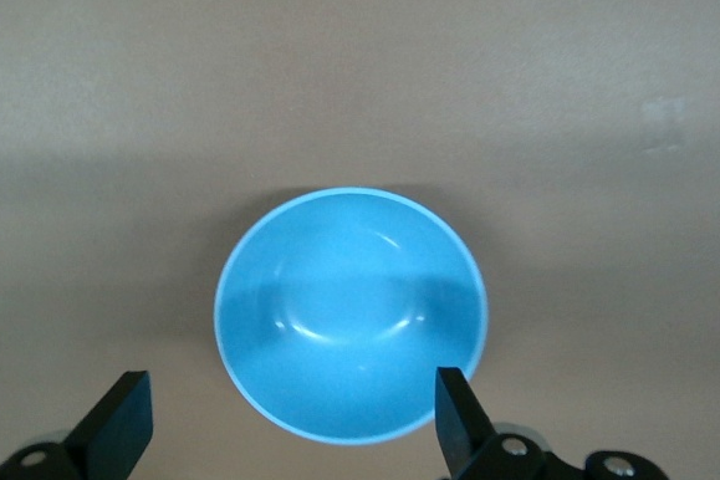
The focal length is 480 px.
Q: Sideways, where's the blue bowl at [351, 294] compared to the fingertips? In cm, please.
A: Right: 2.5cm
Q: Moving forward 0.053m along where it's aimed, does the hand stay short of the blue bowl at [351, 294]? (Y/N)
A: Y
